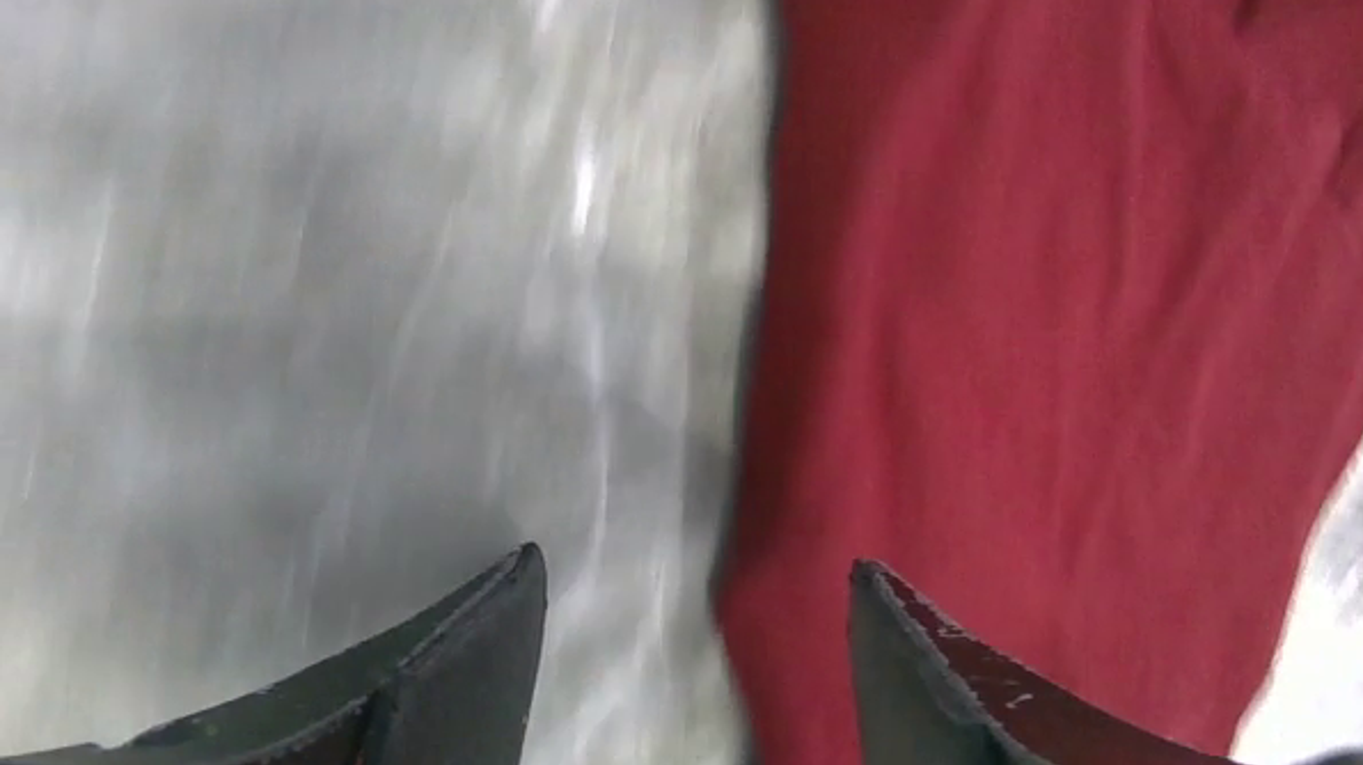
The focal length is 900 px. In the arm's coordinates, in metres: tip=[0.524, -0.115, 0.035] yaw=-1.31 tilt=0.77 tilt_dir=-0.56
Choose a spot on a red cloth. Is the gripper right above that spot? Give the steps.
Red cloth: pixel (1102, 159)
Spot straight below the gripper: (640, 534)
Error right in the image ≈ 0.117 m
Error up in the image ≈ 0.062 m
Image right, in the arm's axes = (cos(yaw), sin(yaw)) = (cos(-1.31), sin(-1.31)) = (0.258, -0.966)
Image up, in the arm's axes = (-sin(yaw), cos(yaw)) = (0.966, 0.258)
Move = error right * image right + error up * image up = 0.117 * (0.258, -0.966) + 0.062 * (0.966, 0.258) = (0.090, -0.097) m
Target = tip + move = (0.524, -0.115) + (0.090, -0.097) = (0.614, -0.212) m
Distance to move = sqrt(0.090^2 + (-0.097)^2) = 0.132 m
Lined up (within 0.02 m)? 0.132 >= 0.02, so no
